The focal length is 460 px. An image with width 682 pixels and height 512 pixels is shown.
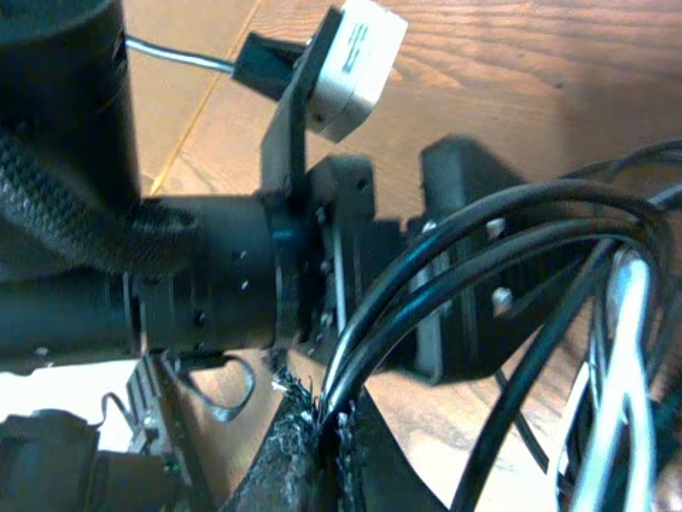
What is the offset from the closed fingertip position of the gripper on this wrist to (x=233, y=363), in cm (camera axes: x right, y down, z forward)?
(-9.7, 6.7, 33.8)

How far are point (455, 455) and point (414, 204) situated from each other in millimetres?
169

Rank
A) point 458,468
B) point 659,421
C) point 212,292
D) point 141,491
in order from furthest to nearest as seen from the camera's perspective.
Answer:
point 141,491
point 458,468
point 659,421
point 212,292

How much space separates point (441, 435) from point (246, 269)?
6.71 inches

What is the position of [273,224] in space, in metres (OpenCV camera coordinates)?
(-0.022, -0.010, 0.148)

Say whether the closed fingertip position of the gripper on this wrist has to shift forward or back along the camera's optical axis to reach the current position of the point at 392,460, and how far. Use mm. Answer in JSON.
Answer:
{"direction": "back", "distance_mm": 31}

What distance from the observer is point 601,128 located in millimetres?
254

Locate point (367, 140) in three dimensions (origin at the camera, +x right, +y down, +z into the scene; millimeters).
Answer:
(23, -102, 408)

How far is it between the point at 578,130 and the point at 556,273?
161 millimetres

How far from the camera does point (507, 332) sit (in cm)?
12.9

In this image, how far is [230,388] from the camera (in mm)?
421

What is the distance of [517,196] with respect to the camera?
0.104 metres

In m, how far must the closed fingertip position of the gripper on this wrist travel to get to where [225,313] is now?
0.057

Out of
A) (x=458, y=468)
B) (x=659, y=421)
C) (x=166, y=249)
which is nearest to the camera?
(x=166, y=249)

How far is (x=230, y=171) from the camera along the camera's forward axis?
61.3 cm

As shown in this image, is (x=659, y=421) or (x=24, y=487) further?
(x=24, y=487)

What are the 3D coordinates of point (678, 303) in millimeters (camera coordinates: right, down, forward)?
(140, 20, 198)

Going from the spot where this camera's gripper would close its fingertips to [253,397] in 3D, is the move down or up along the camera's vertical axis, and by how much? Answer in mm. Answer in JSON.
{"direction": "down", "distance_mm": 87}

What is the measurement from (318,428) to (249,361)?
0.352 meters

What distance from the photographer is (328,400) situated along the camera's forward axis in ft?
0.271

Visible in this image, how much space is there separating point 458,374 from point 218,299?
0.236ft

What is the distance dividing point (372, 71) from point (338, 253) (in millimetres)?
74

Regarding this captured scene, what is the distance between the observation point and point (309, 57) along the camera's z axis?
15.8 centimetres

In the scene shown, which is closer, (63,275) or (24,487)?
(63,275)

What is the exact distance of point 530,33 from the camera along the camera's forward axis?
1.034 ft

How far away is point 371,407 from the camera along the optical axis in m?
0.080

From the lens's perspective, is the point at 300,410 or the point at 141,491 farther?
the point at 141,491
